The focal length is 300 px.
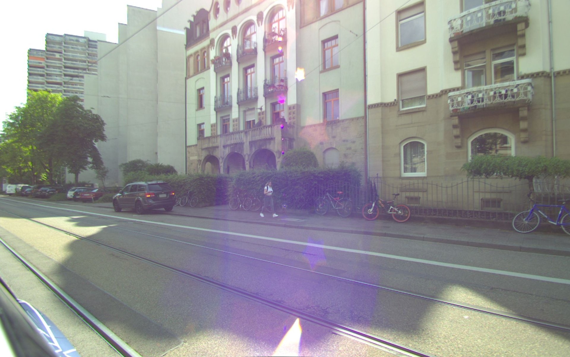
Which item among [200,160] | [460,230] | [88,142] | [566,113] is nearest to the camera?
[460,230]

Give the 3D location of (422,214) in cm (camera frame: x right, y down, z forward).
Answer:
(501, 127, 1047)

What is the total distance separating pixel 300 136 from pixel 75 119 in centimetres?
2884

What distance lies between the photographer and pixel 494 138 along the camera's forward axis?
58.3ft

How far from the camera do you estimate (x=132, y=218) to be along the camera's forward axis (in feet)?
47.9

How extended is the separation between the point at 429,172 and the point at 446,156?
4.05 ft

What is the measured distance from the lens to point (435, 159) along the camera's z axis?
15287 mm

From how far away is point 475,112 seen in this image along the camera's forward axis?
13.1 m

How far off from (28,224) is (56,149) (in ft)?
88.0

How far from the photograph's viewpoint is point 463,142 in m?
14.1

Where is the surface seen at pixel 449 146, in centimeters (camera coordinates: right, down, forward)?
(828, -146, 1452)

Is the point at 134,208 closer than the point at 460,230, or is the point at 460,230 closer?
the point at 460,230

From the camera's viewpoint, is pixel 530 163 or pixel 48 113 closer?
pixel 530 163

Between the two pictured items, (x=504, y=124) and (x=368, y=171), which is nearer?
(x=504, y=124)

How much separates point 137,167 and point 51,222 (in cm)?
2635

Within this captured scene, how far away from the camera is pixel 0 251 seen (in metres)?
7.05

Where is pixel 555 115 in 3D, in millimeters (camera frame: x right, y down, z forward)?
(11413, -2490, 12318)

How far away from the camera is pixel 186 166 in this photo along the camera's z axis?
30.6 m

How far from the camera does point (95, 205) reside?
85.2ft

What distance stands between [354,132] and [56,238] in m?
15.3

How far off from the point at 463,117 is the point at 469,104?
108cm

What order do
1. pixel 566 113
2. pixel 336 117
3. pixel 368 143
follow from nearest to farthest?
pixel 566 113
pixel 368 143
pixel 336 117

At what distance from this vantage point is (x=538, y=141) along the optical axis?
12377 mm
